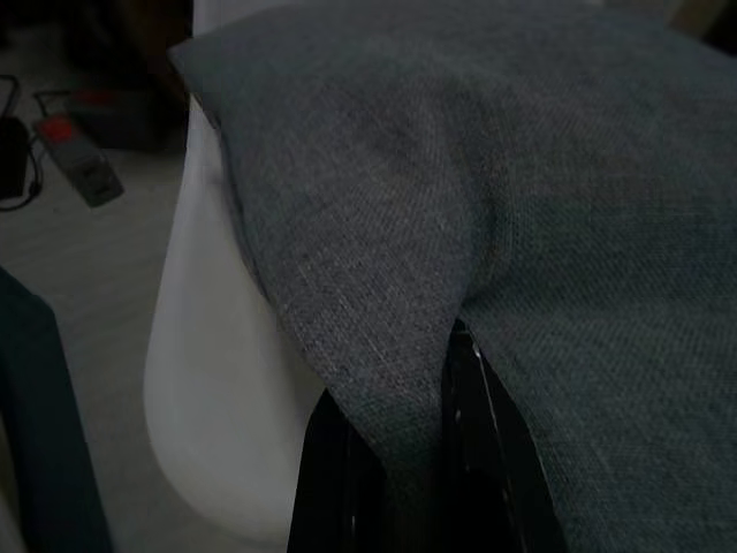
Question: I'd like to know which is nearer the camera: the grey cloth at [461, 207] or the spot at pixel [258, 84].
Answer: The grey cloth at [461, 207], it seems.

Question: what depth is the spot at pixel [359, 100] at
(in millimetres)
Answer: It's about 121mm away.

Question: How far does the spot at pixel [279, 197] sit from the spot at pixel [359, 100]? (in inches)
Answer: 1.3in

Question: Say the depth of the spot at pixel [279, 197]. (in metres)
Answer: About 0.110m from the camera.

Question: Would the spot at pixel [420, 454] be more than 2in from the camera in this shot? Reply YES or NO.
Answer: YES.

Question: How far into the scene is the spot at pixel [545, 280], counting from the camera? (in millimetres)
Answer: Approximately 109mm.

